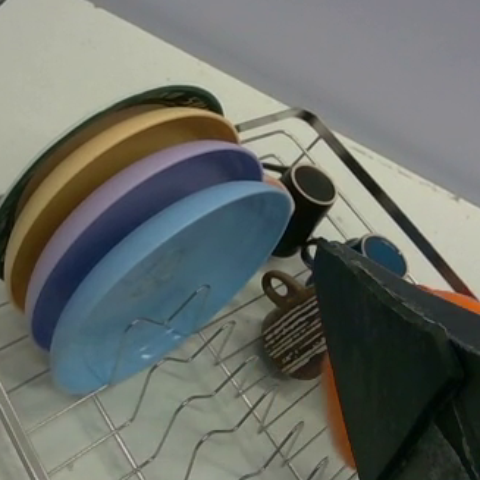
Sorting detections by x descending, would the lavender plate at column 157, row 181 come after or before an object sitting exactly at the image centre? After.
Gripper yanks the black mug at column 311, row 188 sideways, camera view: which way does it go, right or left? Left.
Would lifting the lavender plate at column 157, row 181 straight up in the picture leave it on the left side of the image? Yes.
